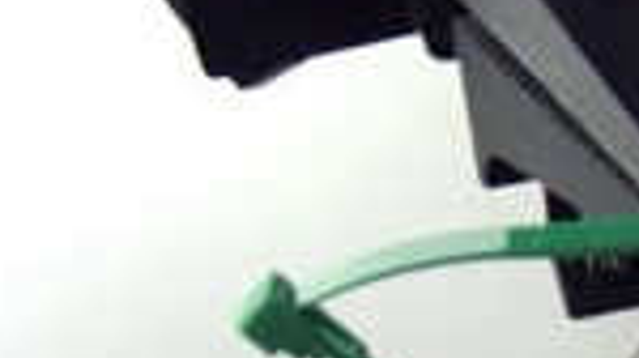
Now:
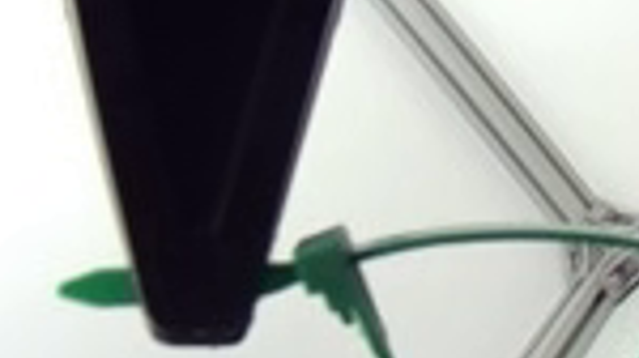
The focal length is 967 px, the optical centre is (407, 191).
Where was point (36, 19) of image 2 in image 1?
[146, 12]
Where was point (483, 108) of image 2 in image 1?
hidden
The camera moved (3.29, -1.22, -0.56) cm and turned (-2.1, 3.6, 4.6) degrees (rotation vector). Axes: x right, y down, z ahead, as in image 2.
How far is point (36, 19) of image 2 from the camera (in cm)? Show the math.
In image 1: (146, 12)
Lens distortion: too large to triangulate
Estimated depth ≈ 74.8 cm
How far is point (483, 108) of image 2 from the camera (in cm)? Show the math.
In image 1: hidden, so can't triangulate
Estimated depth ≈ 96.6 cm
